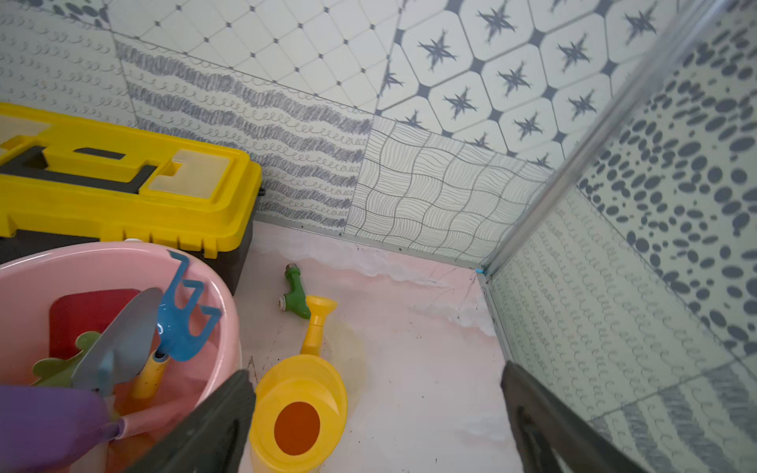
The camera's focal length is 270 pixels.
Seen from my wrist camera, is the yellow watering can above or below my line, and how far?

17.5 cm down.

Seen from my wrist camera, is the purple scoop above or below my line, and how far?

13.2 cm down.

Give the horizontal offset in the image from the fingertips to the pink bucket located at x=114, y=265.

My estimate is 25.8 cm to the left.

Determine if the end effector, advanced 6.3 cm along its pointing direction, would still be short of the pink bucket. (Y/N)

Y.

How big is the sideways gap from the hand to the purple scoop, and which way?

Roughly 23.8 cm to the left for the purple scoop.

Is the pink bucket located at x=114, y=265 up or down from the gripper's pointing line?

To aim directly at the pink bucket located at x=114, y=265, the end effector must shift, in its own frame, down.

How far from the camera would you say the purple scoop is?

About 20.5 cm.

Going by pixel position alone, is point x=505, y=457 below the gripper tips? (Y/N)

Y.

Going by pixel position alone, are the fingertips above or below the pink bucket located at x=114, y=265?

The fingertips appear below the pink bucket located at x=114, y=265 in the photo.

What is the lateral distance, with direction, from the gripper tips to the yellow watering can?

7.5 cm to the left or so.

